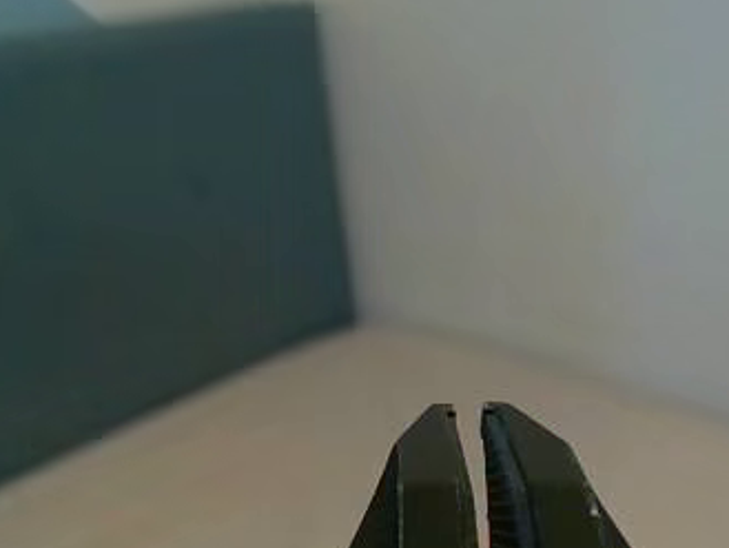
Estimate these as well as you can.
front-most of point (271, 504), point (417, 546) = point (417, 546)
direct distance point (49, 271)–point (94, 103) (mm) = 172
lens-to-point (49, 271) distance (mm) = 901
